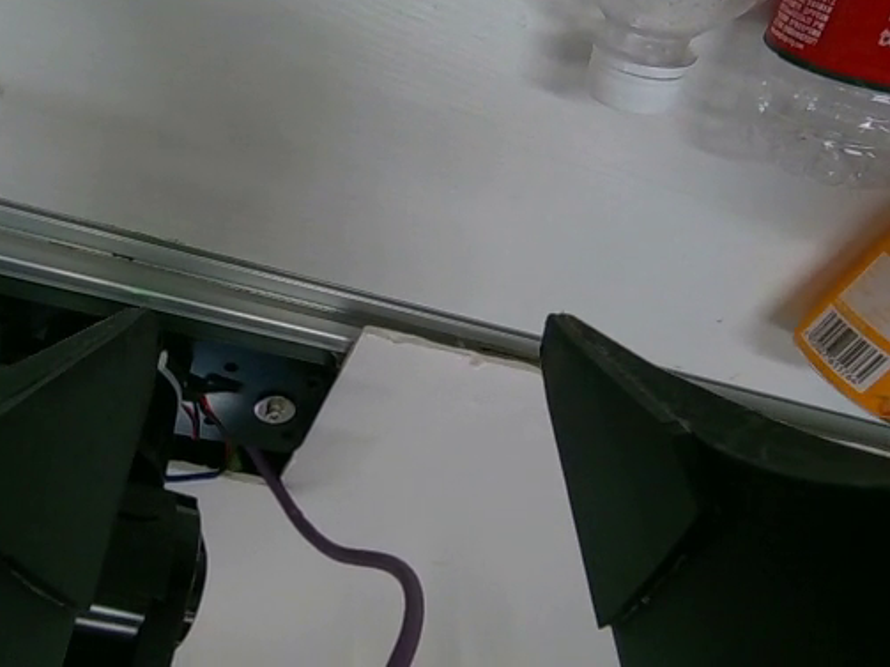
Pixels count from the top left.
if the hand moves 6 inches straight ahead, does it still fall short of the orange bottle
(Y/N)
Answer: N
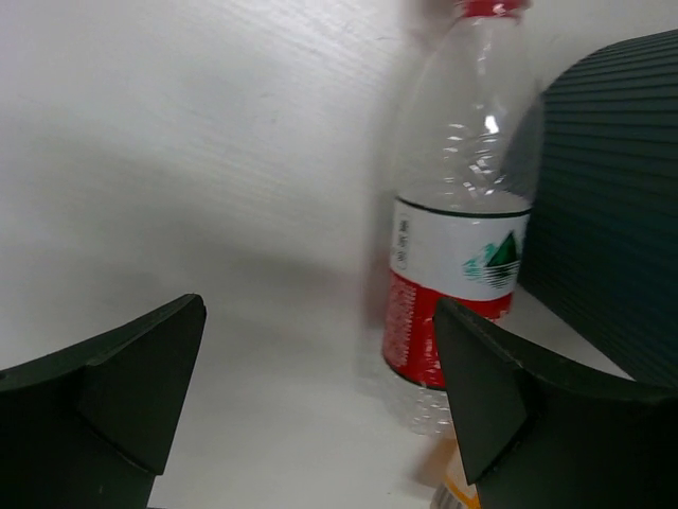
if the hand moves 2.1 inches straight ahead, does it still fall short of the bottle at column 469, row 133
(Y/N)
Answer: Y
